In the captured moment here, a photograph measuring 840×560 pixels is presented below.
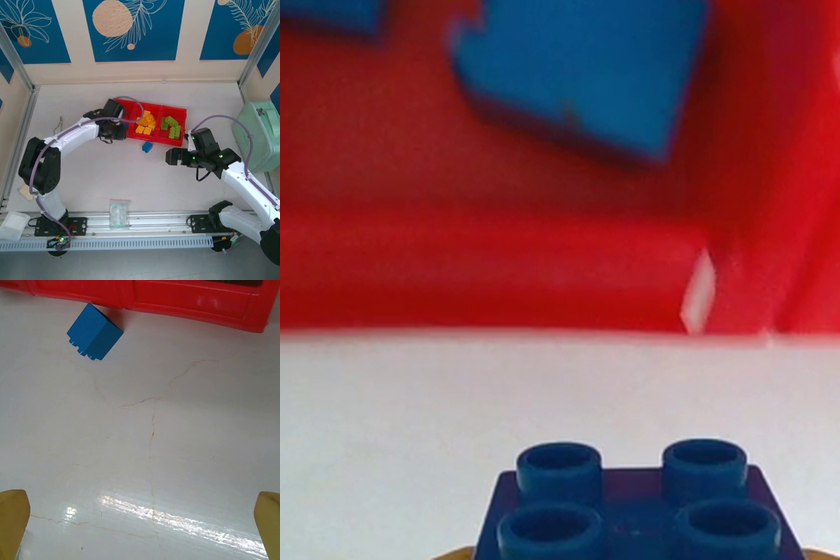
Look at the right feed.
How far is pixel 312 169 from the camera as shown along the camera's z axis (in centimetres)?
17.1

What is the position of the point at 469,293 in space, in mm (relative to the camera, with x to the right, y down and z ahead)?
(-16, 2, 139)

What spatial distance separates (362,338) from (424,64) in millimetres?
61

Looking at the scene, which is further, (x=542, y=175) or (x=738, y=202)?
(x=542, y=175)

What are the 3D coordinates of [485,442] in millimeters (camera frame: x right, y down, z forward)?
(-16, 36, 176)

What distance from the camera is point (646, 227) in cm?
13.5

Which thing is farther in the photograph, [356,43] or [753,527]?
[356,43]

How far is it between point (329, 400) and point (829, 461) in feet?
0.382

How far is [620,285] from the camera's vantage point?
14.0 cm

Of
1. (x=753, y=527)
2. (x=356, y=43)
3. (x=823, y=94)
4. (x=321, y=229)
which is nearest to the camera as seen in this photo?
(x=753, y=527)

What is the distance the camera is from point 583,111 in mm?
143

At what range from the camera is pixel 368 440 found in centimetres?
17.4

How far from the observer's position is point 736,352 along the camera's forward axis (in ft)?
0.591

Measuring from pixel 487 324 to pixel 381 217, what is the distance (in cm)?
2.7

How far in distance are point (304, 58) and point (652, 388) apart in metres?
0.104

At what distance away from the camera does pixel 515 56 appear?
142mm

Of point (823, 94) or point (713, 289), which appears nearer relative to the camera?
point (823, 94)

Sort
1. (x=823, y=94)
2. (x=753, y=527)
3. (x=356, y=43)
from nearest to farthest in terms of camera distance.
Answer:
(x=753, y=527) → (x=823, y=94) → (x=356, y=43)

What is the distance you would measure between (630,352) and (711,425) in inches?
1.03

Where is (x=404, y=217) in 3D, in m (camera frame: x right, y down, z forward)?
(-0.026, -0.010, 0.132)

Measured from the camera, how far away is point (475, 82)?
143 millimetres

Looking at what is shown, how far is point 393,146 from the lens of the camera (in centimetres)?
17.2
